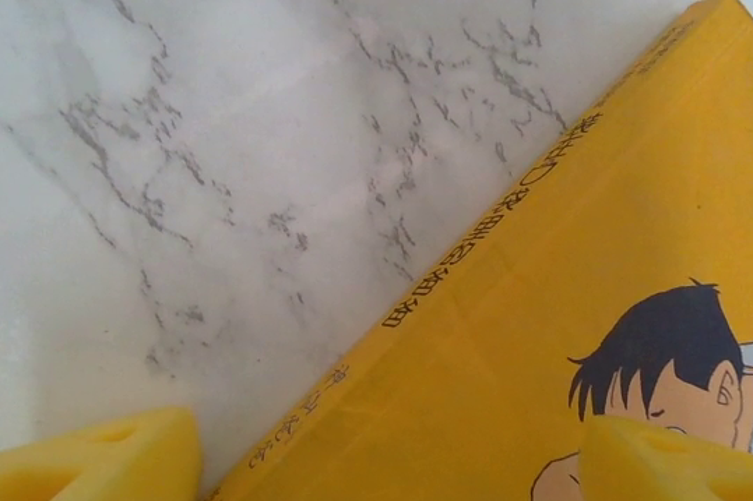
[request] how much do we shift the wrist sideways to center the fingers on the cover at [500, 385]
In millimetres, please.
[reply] Relative to the jaws, the side-to-side position of the cover at [500, 385] is 17mm right.
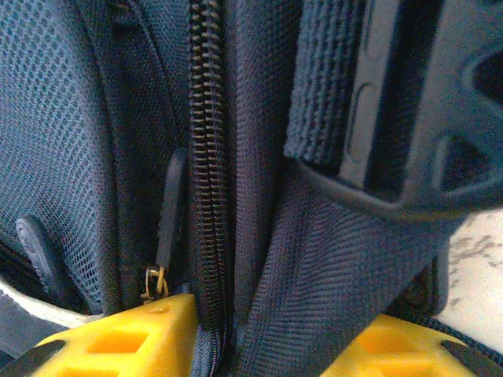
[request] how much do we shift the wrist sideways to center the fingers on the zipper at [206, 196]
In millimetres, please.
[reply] Relative to the jaws, the side-to-side position of the zipper at [206, 196] is 12mm left.
